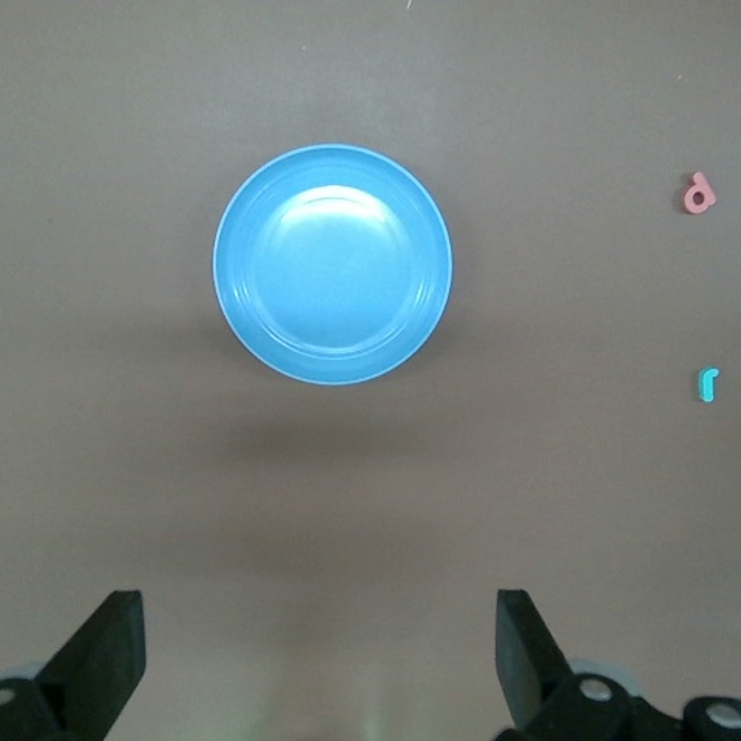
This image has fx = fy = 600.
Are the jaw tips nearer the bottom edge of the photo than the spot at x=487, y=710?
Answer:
no
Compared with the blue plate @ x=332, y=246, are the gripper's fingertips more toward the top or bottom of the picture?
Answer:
bottom
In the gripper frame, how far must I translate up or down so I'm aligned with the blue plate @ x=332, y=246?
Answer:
14.2 cm up
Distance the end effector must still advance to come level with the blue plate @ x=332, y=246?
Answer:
35.6 cm
